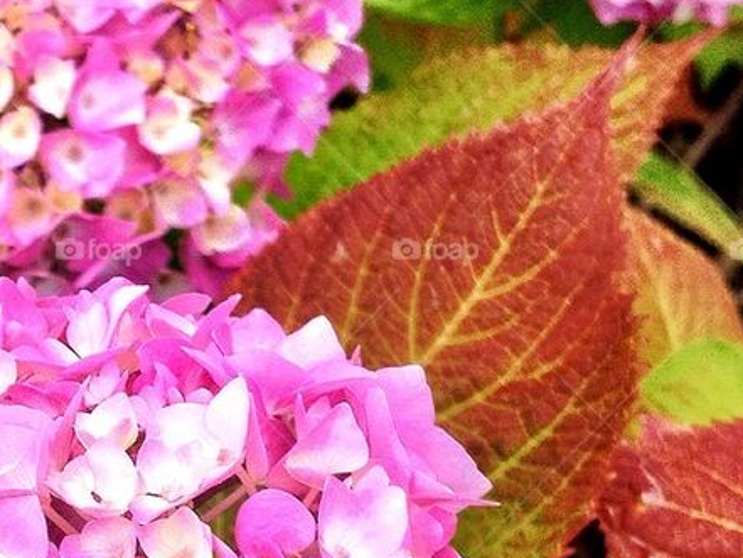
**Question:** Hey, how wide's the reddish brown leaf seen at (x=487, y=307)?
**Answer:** roughly 0.073 m

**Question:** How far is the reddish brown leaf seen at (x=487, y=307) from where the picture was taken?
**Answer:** roughly 0.462 m

